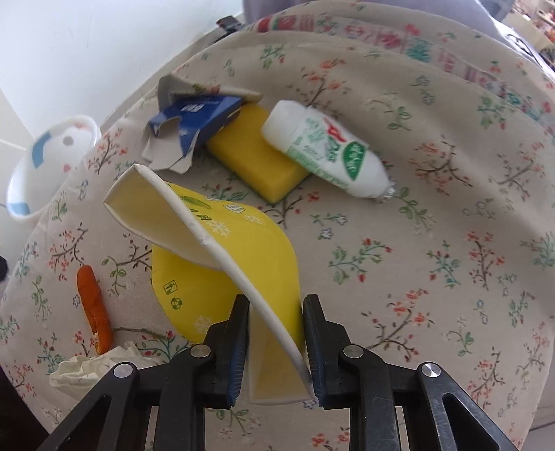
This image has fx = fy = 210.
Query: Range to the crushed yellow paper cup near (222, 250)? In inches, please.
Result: Looks like 3.1 in.
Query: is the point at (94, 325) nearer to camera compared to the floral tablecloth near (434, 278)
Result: Yes
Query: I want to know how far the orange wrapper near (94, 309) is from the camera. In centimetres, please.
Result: It's about 13.9 cm away.
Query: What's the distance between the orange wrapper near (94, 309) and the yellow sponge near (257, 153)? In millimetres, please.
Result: Approximately 175 mm.
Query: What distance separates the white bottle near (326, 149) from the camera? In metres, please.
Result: It's about 0.172 m away.
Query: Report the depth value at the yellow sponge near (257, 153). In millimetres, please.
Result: 179 mm or so.
